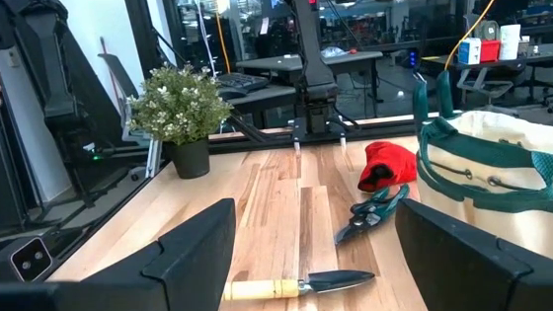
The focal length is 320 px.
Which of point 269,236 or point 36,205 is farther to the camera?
point 36,205

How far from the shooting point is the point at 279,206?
50.6 cm

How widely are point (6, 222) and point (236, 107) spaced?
2.351 m

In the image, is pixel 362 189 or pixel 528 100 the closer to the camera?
pixel 362 189

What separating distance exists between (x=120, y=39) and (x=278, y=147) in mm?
3586

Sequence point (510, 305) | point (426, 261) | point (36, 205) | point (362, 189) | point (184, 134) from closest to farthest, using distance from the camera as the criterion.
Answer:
1. point (510, 305)
2. point (426, 261)
3. point (362, 189)
4. point (184, 134)
5. point (36, 205)

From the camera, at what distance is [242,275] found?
367 millimetres

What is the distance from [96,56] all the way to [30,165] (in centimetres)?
131.8

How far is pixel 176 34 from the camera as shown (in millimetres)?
3568

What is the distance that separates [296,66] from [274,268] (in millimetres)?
991

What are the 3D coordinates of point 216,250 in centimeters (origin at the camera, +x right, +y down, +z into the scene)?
(-1.6, 2.5, 8.6)

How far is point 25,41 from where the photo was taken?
230.4cm

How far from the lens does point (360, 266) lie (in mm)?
354

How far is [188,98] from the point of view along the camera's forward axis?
571mm

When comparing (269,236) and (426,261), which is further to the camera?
(269,236)

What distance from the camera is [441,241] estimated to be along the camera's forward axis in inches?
3.07

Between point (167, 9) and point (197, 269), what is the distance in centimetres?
397.1

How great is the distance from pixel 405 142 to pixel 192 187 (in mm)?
465

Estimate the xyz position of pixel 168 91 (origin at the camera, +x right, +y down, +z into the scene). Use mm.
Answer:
(-190, -114, 574)

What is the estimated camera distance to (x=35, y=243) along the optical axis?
15.84 inches

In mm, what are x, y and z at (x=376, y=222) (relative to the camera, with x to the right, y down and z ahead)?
(130, 87, 409)

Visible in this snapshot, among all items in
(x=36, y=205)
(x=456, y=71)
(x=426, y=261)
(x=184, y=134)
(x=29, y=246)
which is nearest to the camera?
(x=426, y=261)

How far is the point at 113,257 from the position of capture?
17.14 inches
